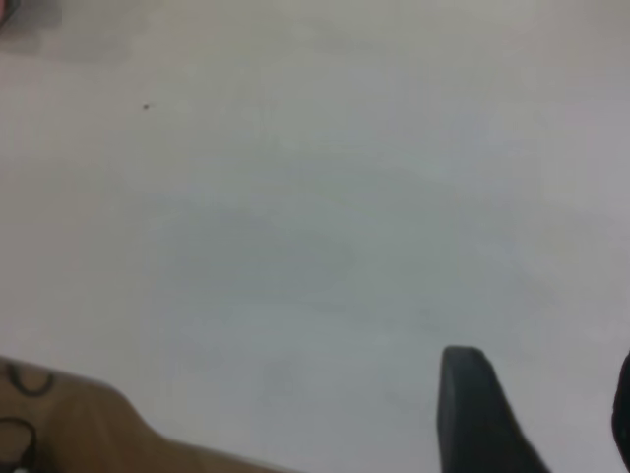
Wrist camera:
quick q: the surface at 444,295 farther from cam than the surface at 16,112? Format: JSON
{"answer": false}
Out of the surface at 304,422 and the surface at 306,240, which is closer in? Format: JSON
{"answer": "surface at 304,422"}
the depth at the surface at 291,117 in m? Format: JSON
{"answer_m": 0.544}
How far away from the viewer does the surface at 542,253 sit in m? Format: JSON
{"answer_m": 0.476}
